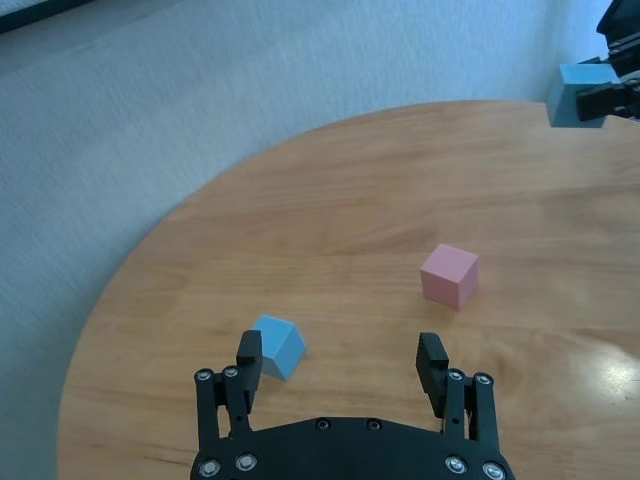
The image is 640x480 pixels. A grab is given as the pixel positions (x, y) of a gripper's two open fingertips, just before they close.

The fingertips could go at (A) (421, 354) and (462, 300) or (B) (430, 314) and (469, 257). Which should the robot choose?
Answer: B

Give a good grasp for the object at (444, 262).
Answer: [[408, 264], [506, 298]]

